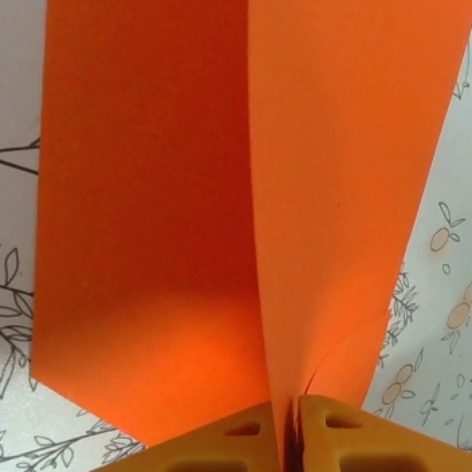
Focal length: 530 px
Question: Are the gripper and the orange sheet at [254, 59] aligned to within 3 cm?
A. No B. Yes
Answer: A

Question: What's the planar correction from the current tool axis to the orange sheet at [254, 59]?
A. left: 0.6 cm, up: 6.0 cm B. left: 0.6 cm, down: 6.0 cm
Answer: A

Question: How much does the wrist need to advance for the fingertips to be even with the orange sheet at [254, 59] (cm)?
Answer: 1.5 cm

